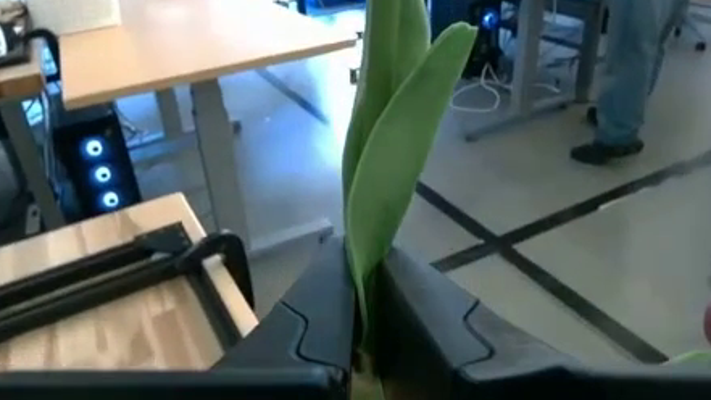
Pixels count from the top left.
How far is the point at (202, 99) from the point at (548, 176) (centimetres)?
Roughly 154.6 cm.
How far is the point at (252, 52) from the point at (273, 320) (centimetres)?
Roughly 135.2 cm.
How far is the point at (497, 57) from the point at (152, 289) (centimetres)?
Roughly 313.4 cm.
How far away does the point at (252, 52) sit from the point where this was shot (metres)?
1.335 m from the camera.
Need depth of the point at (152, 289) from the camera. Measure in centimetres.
56.9 cm or so.
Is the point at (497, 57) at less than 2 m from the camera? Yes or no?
no
